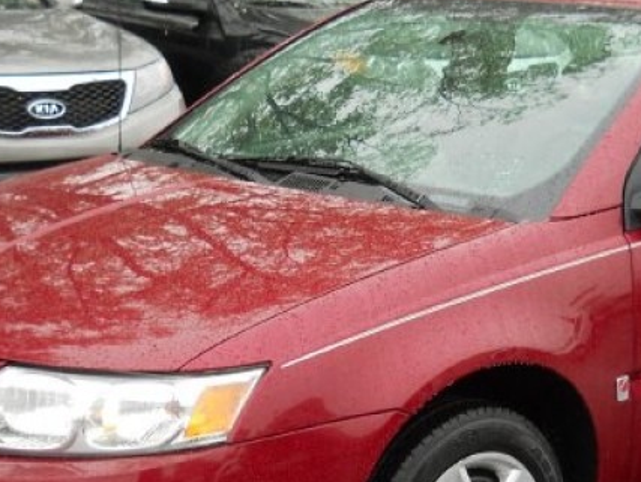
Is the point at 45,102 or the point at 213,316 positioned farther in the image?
the point at 45,102

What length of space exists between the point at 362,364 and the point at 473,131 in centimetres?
106

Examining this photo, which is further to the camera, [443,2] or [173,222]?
[443,2]

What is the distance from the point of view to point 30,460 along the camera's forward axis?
135 inches

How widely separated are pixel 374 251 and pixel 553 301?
0.43m

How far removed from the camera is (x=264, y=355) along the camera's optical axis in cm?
349

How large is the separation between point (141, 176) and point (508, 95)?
1027 mm

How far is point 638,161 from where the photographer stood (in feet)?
13.9

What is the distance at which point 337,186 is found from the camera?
14.4ft

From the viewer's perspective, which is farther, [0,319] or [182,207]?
[182,207]

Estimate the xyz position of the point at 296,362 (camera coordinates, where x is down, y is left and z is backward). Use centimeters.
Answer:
(25, 5, -350)

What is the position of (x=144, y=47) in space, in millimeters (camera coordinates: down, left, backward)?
(-930, 841, -8363)

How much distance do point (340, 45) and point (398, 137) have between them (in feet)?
2.47

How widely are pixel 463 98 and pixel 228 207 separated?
0.74m

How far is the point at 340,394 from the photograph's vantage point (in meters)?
3.54

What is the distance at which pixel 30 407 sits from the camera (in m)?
3.47

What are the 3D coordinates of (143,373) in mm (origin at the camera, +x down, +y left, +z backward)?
(263, 351, -3450)

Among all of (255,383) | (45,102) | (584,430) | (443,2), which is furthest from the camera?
(45,102)

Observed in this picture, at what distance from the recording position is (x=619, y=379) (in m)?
4.07

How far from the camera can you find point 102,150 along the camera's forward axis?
776cm

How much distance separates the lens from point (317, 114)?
4.84 metres

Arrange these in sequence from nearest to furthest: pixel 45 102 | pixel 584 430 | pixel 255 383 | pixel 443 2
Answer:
1. pixel 255 383
2. pixel 584 430
3. pixel 443 2
4. pixel 45 102

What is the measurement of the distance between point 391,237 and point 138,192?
89cm
